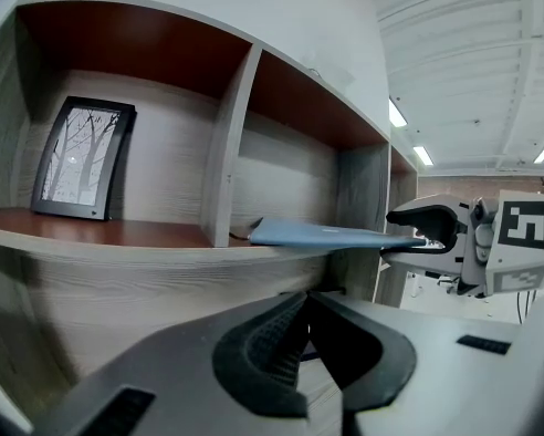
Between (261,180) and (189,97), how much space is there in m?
0.180

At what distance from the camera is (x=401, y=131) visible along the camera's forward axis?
227.8cm

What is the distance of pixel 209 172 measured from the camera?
194 mm

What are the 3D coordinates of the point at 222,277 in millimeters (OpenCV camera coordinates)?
(-84, 99, 277)

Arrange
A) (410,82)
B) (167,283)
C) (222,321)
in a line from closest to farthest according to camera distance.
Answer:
(222,321)
(167,283)
(410,82)

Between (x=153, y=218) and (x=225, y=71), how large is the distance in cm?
21.7

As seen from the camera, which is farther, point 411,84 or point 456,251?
point 411,84

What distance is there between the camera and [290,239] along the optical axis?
15.7 cm

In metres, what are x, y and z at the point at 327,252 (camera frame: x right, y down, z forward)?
(0.136, 0.088, 0.395)

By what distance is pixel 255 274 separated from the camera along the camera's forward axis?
306 millimetres

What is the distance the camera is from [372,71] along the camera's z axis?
0.454m

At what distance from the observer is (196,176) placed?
9.58 inches

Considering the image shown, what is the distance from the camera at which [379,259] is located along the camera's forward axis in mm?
293

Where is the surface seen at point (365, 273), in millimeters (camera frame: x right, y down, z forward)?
(198, 125, 319)

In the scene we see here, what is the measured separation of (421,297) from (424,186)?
3.464 metres

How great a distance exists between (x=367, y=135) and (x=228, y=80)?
0.268 m

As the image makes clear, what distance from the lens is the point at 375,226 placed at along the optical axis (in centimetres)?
30.4

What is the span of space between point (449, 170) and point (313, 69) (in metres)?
5.425

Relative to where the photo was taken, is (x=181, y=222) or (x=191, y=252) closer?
(x=191, y=252)

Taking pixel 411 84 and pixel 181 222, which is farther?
pixel 411 84

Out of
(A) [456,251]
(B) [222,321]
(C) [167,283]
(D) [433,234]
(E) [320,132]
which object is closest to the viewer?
(B) [222,321]

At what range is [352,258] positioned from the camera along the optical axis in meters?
0.351

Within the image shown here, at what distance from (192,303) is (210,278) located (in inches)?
2.08
